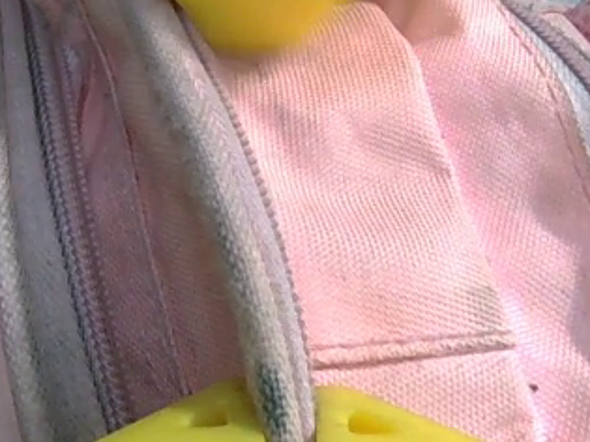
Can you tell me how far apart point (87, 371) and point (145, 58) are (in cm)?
4.6

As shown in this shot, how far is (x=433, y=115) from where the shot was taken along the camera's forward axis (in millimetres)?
133

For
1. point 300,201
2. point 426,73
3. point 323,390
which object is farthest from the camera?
point 426,73

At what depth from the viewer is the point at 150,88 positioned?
105mm

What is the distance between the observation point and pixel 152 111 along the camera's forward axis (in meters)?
0.106

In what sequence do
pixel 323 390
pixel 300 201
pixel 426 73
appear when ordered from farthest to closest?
pixel 426 73 → pixel 300 201 → pixel 323 390

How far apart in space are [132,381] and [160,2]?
5.6 cm

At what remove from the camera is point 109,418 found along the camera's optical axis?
0.107m

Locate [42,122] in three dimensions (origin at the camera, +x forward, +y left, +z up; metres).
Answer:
(0.119, 0.042, 0.016)

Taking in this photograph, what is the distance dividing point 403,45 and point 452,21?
0.46 inches

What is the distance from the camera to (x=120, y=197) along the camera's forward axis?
0.373 feet

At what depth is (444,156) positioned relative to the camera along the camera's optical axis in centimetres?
12.2

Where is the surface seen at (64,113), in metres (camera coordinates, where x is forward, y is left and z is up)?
(0.120, 0.038, 0.018)

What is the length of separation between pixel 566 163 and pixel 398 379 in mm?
49

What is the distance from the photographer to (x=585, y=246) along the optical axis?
0.123 m

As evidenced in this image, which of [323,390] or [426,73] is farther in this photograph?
[426,73]

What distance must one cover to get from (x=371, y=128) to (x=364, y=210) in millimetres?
15

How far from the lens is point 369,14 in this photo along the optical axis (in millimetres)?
130

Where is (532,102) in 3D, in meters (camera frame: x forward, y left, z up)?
(0.128, -0.041, 0.021)

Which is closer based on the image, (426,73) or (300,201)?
(300,201)

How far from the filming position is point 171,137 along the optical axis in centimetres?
10.1

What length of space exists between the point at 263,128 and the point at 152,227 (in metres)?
0.023
